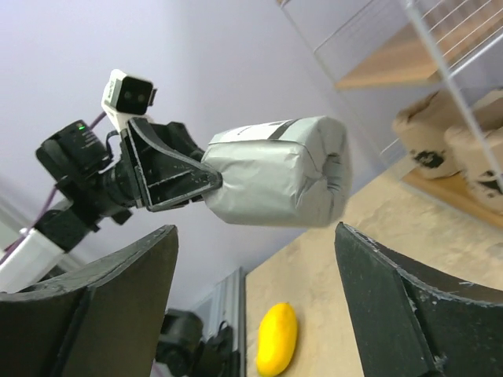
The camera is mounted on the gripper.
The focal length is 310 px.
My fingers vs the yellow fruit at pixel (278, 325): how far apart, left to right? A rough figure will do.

The lateral offset of the yellow fruit at pixel (278, 325) from the gripper fingertips is 3 cm right.

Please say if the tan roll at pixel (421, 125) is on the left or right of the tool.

To center on the tan roll at pixel (421, 125), the arm must translate right.

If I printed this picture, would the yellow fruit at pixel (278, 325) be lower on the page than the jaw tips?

Yes.

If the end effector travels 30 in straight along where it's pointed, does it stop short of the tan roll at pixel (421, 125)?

No

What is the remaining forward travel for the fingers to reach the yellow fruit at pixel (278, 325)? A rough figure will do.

The gripper's remaining advance to be level with the yellow fruit at pixel (278, 325) is 7 cm.

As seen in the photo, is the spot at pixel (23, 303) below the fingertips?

Yes.

